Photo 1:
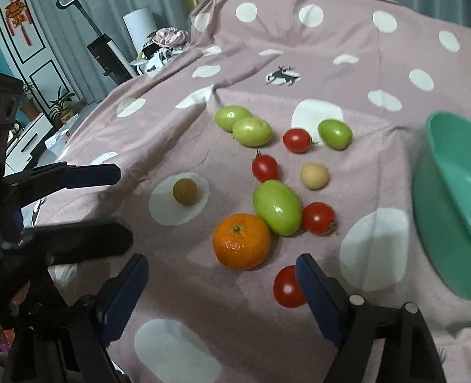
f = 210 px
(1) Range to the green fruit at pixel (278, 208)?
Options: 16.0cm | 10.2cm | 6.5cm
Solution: 16.0cm
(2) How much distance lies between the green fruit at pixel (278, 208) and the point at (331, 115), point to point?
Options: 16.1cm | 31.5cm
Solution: 16.1cm
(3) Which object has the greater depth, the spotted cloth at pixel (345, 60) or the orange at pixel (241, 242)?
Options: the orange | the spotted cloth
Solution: the spotted cloth
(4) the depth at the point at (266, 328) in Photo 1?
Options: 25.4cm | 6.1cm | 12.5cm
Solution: 12.5cm
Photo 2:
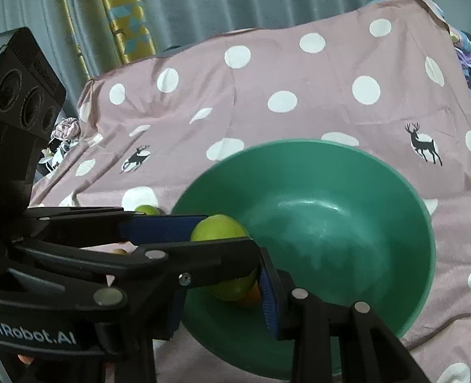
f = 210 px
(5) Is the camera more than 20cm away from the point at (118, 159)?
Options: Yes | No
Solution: Yes
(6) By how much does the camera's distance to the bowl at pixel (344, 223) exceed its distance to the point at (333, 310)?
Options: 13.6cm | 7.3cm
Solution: 13.6cm
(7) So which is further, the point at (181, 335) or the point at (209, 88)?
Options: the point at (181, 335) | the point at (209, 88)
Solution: the point at (209, 88)
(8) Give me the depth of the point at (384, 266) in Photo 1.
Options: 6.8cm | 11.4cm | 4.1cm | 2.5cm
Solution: 11.4cm
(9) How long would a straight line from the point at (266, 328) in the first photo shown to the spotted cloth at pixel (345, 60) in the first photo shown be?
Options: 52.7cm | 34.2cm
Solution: 52.7cm
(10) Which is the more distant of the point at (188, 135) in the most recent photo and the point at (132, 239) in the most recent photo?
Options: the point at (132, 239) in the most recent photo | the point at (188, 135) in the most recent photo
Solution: the point at (188, 135) in the most recent photo
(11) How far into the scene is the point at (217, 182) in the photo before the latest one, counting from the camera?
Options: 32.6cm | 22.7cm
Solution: 22.7cm
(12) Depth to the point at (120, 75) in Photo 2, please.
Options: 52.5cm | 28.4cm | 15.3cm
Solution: 52.5cm
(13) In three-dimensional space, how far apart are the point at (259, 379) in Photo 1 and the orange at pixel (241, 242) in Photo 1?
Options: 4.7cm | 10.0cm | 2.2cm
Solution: 10.0cm
